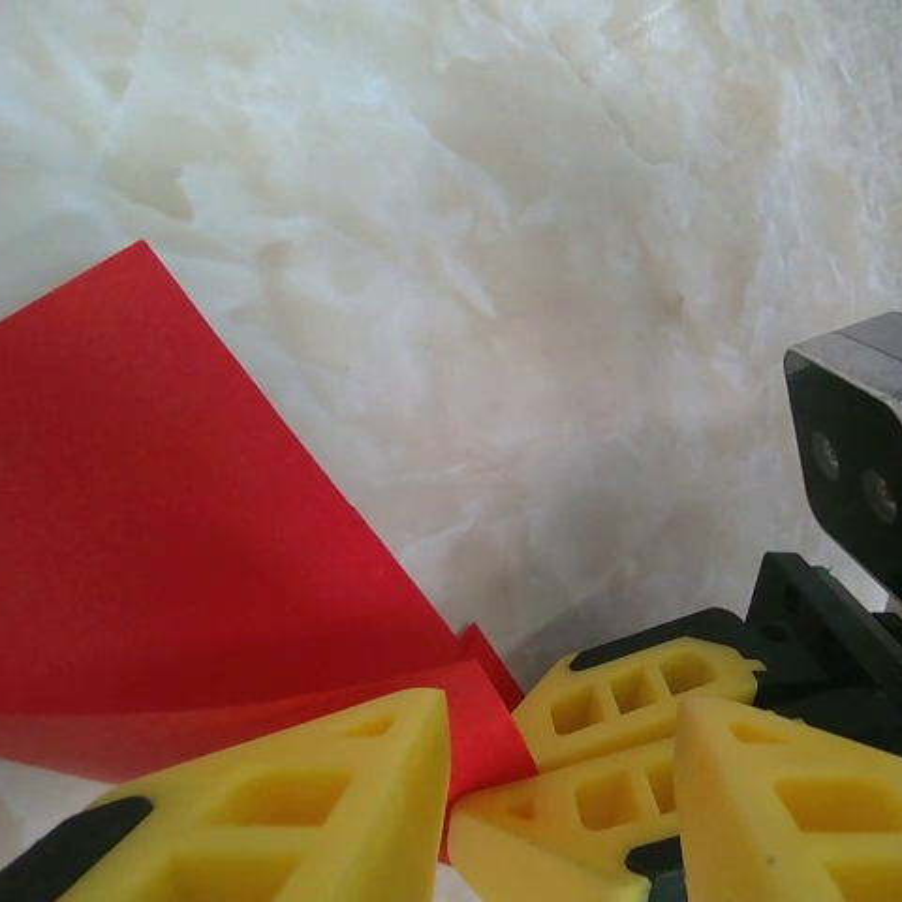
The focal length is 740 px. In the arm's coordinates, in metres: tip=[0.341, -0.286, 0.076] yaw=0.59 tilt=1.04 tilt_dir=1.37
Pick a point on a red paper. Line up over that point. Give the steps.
Red paper: at (185, 596)
Going straight down, the gripper lands at: (335, 692)
Error right in the image ≈ -0.028 m
Error up in the image ≈ 0.016 m
Image right, in the arm's axes = (cos(yaw), sin(yaw)) = (cos(0.59), sin(0.59)) = (0.831, 0.556)
Image up, in the arm's axes = (-sin(yaw), cos(yaw)) = (-0.556, 0.831)
Move = error right × image right + error up × image up = -0.028 × (0.831, 0.556) + 0.016 × (-0.556, 0.831) = (-0.032, -0.002) m
New position = tip + move = (0.341, -0.286) + (-0.032, -0.002) = (0.309, -0.288) m
Distance to move = √((-0.032)² + (-0.002)²) = 0.032 m
Lined up before moving (within 0.02 m)? 0.032 ≥ 0.02, so no
